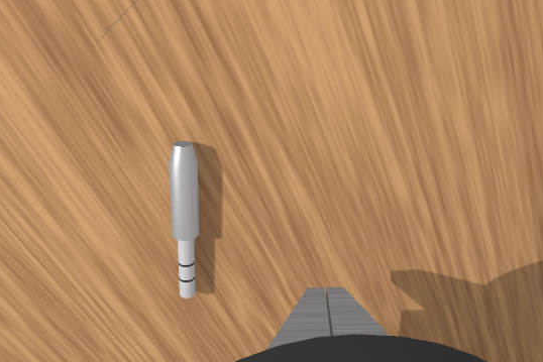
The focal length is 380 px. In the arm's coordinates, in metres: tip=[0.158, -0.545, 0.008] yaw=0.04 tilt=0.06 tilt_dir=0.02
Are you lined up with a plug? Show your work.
Plug: at (185, 211)
Where the gripper would land: (313, 240)
Offset right in the image ≈ -0.048 m
Offset up in the image ≈ 0.022 m
Image right, in the arm's axes = (cos(yaw), sin(yaw)) = (cos(0.04), sin(0.04)) = (0.999, 0.040)
Image up, in the arm's axes = (-sin(yaw), cos(yaw)) = (-0.040, 0.999)
Move = offset right × image right + offset up × image up = -0.048 × (0.999, 0.040) + 0.022 × (-0.040, 0.999) = (-0.049, 0.020) m
New position = tip + move = (0.158, -0.545) + (-0.049, 0.020) = (0.109, -0.525) m
Length of the move = √((-0.049)² + 0.020²) = 0.053 m
Lined up (within 0.02 m)? 0.053 ≥ 0.02, so no
